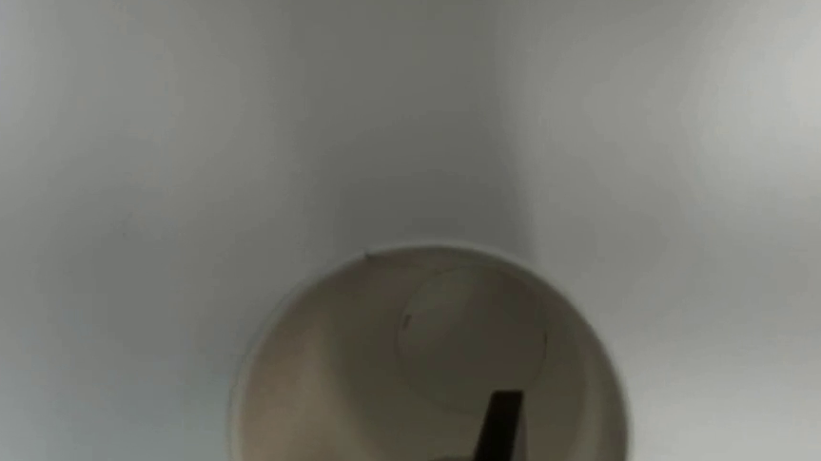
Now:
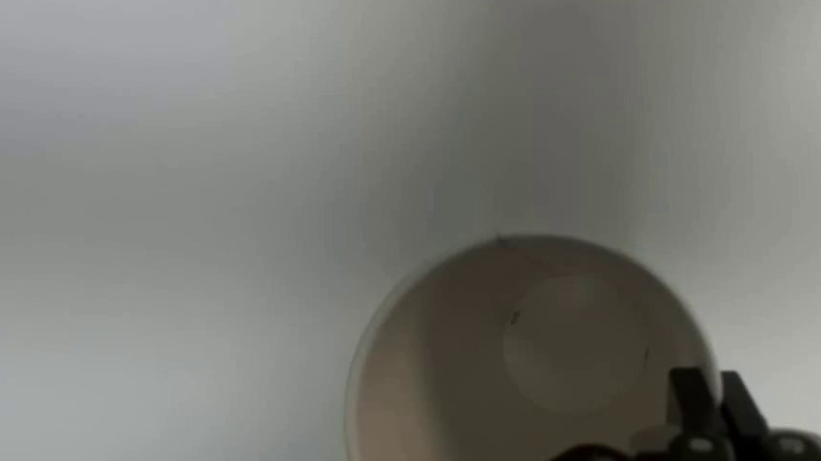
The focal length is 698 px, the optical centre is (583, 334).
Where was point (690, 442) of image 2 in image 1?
on the gripper
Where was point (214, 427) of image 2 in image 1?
out of view
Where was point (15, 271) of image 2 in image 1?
out of view
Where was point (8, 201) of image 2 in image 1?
out of view
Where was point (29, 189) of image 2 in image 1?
out of view
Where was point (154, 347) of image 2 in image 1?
out of view
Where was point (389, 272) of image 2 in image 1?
out of view
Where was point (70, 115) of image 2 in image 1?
out of view
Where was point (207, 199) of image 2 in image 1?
out of view
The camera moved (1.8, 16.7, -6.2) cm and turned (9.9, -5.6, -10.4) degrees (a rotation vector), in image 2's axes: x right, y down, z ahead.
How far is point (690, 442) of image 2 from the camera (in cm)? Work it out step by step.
In image 1: it moves with the camera, so can't triangulate
Depth: about 12.9 cm
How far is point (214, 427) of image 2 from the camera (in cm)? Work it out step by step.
In image 1: out of view, so can't triangulate
Depth: about 34.5 cm
